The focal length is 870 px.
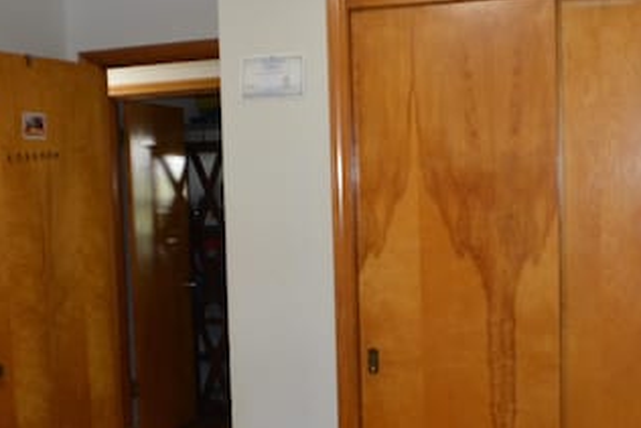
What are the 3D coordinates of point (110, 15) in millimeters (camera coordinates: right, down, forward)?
(-893, -842, 3778)

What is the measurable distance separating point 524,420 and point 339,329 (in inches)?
25.0

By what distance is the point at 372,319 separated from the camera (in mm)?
2788

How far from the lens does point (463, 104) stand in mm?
2686

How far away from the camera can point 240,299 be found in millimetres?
2915

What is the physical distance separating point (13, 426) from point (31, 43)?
156 cm

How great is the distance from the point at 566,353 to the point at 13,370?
2001 mm

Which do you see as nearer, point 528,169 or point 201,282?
point 528,169

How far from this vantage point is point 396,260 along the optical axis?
2.76m

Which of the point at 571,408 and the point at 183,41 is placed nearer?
the point at 571,408

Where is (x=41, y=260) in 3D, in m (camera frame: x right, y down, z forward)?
(-1.09, 0.18, 3.40)

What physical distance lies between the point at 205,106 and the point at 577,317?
13.5 feet

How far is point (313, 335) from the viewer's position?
9.29 feet

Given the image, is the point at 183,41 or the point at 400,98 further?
the point at 183,41

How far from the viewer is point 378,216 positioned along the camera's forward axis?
2776 millimetres

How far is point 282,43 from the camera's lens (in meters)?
2.84

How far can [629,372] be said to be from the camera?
8.45ft

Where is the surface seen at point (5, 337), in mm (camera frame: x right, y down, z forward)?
(-1172, 461, 3226)

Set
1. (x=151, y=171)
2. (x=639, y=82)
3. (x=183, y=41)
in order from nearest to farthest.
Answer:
(x=639, y=82) → (x=183, y=41) → (x=151, y=171)

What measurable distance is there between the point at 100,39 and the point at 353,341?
1.86 metres

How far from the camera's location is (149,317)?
5.46 meters

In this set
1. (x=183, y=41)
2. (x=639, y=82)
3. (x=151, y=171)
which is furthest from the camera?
(x=151, y=171)

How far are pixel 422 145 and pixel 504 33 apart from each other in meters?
0.41
